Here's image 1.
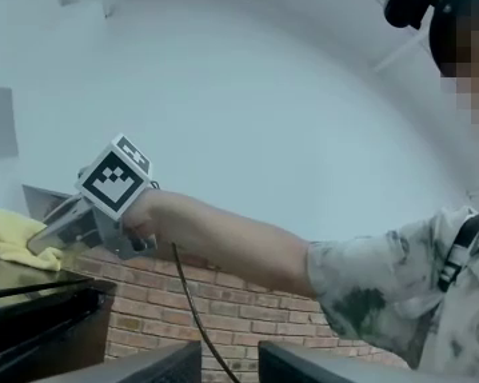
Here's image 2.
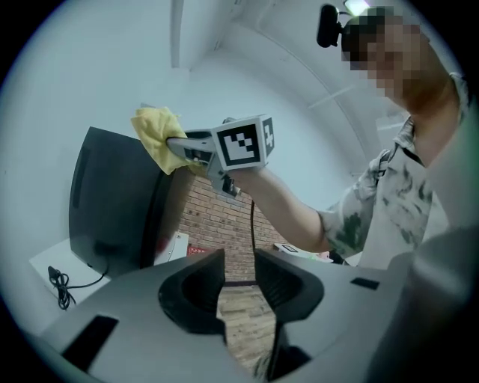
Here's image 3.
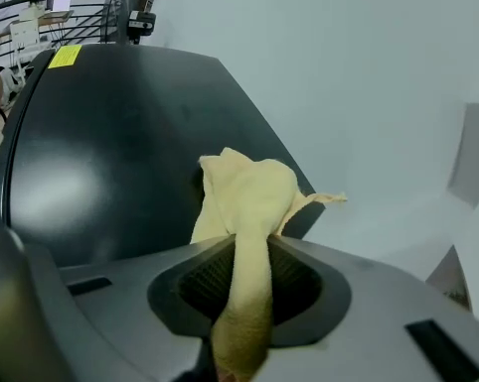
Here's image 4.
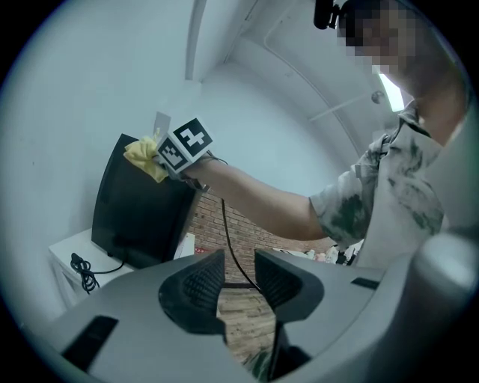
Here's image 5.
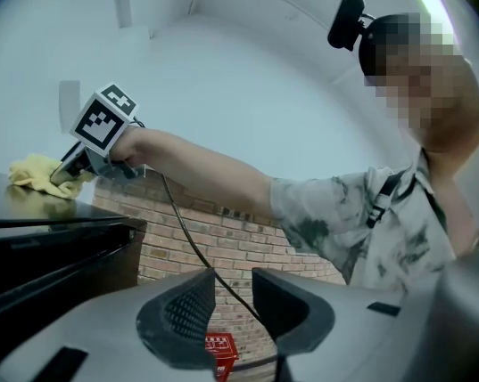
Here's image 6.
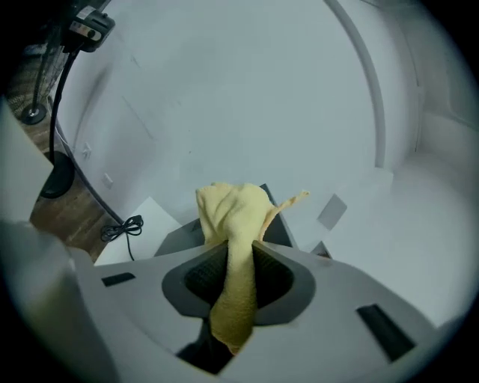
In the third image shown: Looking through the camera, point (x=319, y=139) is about 432 mm away.
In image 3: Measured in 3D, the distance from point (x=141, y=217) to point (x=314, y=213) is 223 mm.
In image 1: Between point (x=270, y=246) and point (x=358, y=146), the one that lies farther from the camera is point (x=358, y=146).
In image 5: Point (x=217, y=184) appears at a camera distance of 221 mm.
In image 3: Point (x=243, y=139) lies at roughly 213 mm from the camera.
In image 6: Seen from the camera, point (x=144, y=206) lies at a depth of 406 mm.
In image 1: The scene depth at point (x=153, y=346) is 561 mm.
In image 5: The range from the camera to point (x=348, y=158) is 1097 mm.
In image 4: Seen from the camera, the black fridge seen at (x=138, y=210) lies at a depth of 314 mm.
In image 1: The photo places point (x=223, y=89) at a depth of 829 mm.
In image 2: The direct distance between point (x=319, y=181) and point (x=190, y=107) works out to 2163 mm.
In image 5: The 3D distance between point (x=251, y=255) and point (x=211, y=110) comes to 835 mm.
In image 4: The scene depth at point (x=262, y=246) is 1534 mm.
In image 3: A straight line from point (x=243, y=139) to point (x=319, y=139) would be 349 mm long.
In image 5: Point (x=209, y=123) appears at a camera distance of 603 mm.
